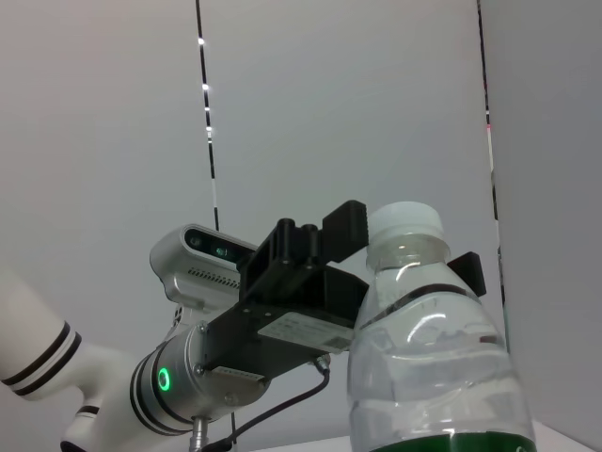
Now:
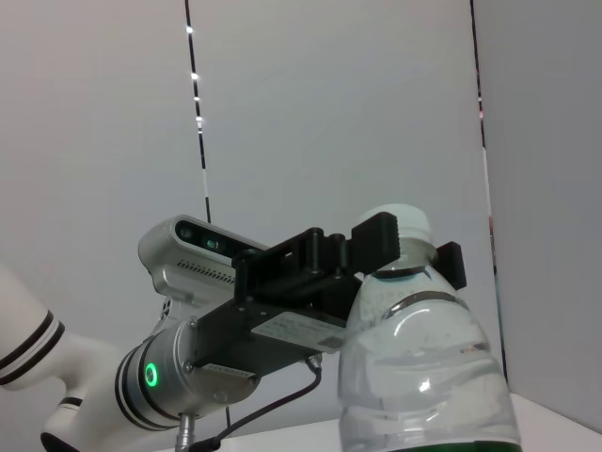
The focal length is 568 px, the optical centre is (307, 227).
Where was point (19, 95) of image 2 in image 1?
[32, 107]
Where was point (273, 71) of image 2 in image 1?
[281, 80]
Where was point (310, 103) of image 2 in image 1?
[319, 112]
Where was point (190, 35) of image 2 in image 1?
[201, 46]
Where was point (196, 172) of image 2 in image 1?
[204, 182]
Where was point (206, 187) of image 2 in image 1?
[215, 197]
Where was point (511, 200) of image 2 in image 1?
[519, 207]
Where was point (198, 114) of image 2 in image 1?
[208, 124]
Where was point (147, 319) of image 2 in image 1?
[158, 327]
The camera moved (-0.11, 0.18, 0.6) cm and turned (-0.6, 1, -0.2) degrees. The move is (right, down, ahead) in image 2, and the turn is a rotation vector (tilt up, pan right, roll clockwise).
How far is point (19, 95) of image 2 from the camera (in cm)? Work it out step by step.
In image 1: (32, 107)
Lens distortion: small
Corrected for the turn = (32, 107) rotated by (0.6, -1, 0.2) degrees = (19, 99)
Parallax in y = 99 - 95 = 4 px, too small to triangulate
Depth ≈ 70.3 cm
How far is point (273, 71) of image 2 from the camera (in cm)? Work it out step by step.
In image 1: (281, 80)
Lens distortion: small
Corrected for the turn = (281, 80) rotated by (0.6, -1, 0.2) degrees = (271, 73)
Parallax in x = 271 - 273 = -2 px, too small to triangulate
Depth ≈ 76.4 cm
